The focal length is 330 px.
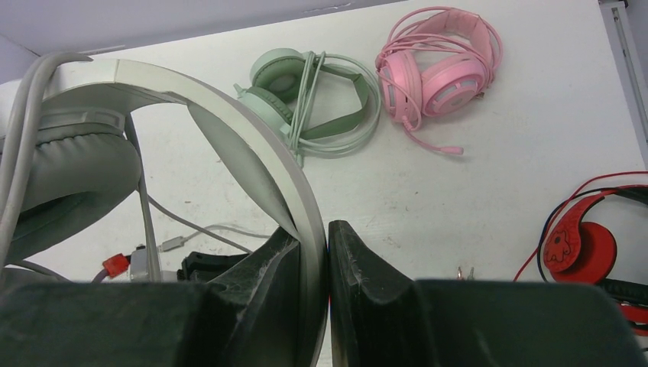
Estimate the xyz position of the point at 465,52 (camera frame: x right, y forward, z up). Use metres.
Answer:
(0.203, 0.463, 0.183)

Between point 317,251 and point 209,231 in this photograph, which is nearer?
point 317,251

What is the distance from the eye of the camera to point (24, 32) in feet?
2.27

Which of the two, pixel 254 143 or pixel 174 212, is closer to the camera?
pixel 254 143

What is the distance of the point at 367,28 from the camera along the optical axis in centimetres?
60.6

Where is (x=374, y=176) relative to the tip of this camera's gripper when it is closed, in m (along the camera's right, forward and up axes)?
(0.087, 0.386, 0.029)

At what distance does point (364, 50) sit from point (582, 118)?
36.0 centimetres

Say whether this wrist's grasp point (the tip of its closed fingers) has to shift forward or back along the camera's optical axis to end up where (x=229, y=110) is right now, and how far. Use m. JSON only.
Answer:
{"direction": "back", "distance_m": 0.032}

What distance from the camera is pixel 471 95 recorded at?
1.557 feet

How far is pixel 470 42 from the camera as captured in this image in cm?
53.7

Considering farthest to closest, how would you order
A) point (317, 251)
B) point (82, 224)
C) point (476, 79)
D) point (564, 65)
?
1. point (564, 65)
2. point (476, 79)
3. point (82, 224)
4. point (317, 251)

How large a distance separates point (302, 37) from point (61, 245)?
0.61 meters

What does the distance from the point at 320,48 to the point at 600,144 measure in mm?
472

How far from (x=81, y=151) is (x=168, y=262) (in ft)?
1.62

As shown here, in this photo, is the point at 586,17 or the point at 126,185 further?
the point at 586,17

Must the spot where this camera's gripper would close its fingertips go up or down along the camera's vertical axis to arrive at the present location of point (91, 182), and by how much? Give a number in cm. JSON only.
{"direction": "up", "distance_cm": 1.8}

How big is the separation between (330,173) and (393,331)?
1.697 ft

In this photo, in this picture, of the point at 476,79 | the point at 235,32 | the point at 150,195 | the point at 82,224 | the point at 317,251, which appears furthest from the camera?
the point at 235,32

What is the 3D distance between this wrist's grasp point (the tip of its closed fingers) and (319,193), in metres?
0.40

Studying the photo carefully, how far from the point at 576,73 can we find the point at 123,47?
873mm

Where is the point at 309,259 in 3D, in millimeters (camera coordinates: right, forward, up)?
(-4, 113, -26)

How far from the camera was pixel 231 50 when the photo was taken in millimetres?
661

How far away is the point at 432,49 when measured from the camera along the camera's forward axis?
0.47m

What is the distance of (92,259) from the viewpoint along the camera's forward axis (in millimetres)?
608

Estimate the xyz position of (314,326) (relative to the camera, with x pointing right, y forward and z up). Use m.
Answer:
(-0.002, 0.109, -0.047)

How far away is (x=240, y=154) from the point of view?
125 mm

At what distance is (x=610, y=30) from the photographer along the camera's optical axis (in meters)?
0.52
